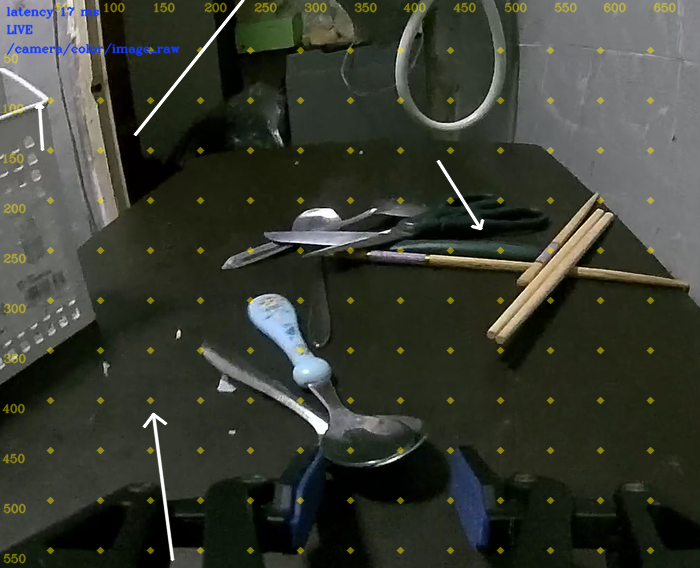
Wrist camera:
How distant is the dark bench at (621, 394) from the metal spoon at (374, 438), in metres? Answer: 0.120
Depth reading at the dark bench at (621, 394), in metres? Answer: 0.202
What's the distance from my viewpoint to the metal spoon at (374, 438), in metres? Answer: 0.166
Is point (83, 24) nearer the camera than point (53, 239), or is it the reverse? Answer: point (53, 239)
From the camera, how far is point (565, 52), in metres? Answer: 0.526
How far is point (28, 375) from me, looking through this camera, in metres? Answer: 0.255
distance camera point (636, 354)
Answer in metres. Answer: 0.227
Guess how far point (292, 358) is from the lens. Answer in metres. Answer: 0.239
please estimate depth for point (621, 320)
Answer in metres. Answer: 0.255
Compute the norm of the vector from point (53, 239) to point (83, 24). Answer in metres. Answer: 0.940
